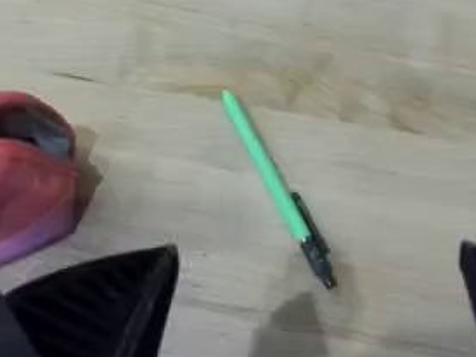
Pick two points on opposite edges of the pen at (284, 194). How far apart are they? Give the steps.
Real size ≈ 14.5 cm
Edge pixels: (228, 90), (334, 287)
Size in the image = √((334 − 228)² + (287 − 90)²) = 224 px
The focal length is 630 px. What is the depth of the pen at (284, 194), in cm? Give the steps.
Distance from the camera = focal length × real size ÷ size in the image = 630 × 14.5 ÷ 224 = 40.8 cm
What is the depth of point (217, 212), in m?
0.40
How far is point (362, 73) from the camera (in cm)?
42.1
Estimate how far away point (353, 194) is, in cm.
40.1
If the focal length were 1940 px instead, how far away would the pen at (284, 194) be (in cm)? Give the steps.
Distance from the camera = focal length × real size ÷ size in the image = 1940 × 14.5 ÷ 224 = 125.6 cm
